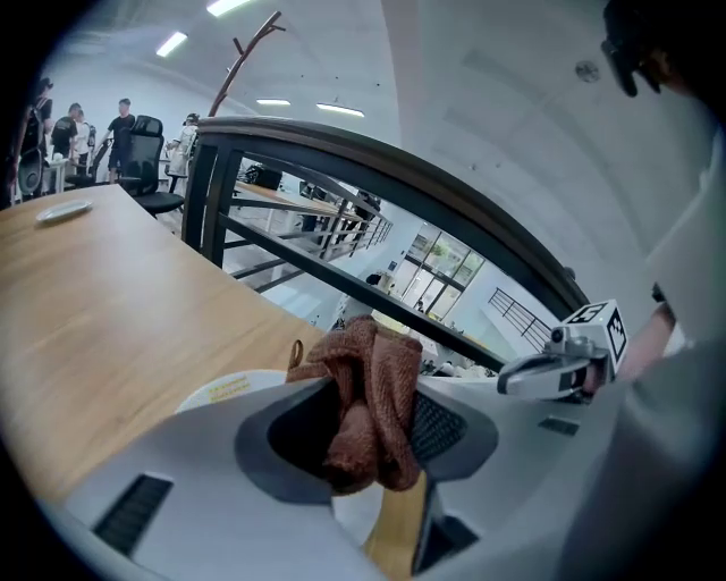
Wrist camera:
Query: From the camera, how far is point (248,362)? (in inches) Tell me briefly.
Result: About 5.6 inches from the camera.
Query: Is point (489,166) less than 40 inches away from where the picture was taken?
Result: no
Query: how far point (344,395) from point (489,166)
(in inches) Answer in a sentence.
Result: I get 180.2 inches.
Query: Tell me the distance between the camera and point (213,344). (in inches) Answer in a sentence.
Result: It's about 5.3 inches away.
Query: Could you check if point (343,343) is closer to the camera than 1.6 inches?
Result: no
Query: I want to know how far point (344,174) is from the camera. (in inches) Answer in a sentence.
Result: I'd estimate 9.1 inches.
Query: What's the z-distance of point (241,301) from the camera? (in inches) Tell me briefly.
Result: Close to 7.8 inches.
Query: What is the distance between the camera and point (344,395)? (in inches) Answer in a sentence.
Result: I'd say 3.3 inches.
